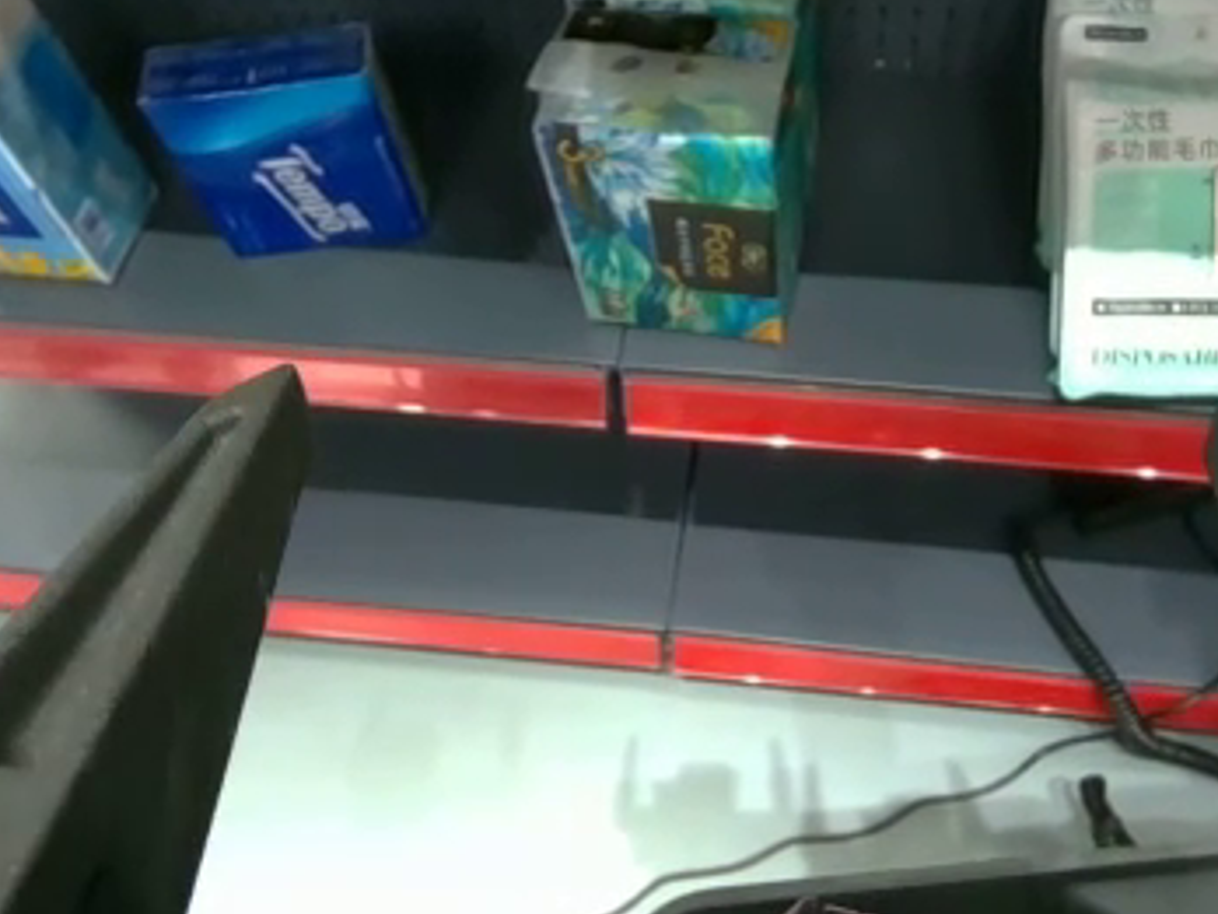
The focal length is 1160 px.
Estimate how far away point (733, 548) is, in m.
1.10
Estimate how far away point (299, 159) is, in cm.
74.6
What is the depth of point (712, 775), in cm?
114.4
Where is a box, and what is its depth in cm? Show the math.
Position in the image: (267, 106)
Edge pixels: (176, 157), (402, 130)
Apparent size = √((402 − 176)² + (157 − 130)²) = 228 px
Actual size ≈ 14.7 cm
Depth = focal length × actual size ÷ apparent size = 1160 × 14.7 ÷ 228 = 74.8 cm
